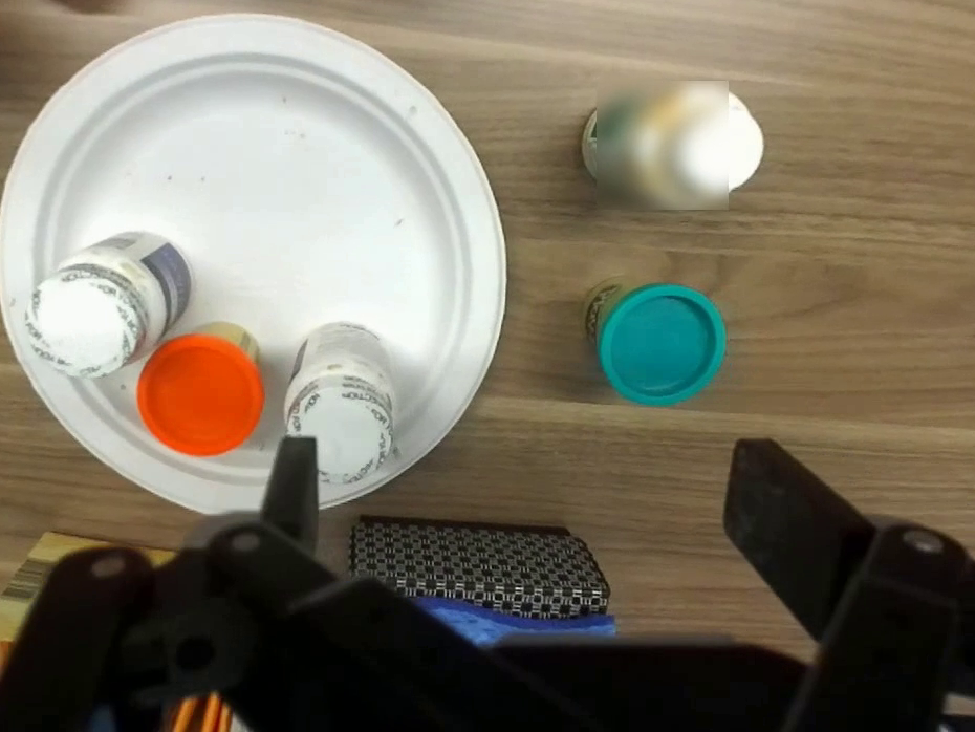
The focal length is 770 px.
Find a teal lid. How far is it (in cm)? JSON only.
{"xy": [664, 331], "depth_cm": 31.3}
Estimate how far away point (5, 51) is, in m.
0.323
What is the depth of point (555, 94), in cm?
33.4
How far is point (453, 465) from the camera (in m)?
0.383
